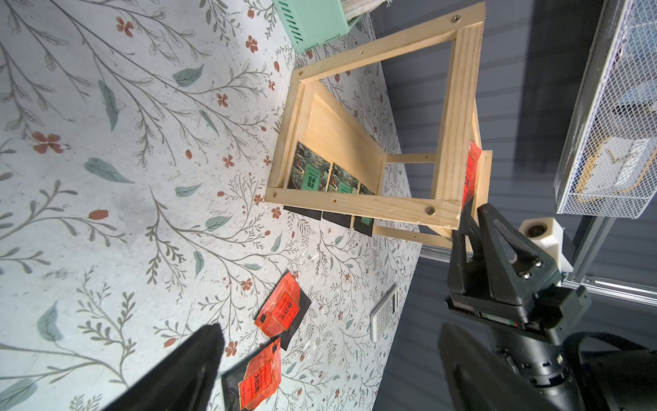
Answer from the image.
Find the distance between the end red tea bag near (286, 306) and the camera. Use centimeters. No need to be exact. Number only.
35
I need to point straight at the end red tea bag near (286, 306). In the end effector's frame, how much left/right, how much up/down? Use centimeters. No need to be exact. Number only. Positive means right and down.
-6, 20
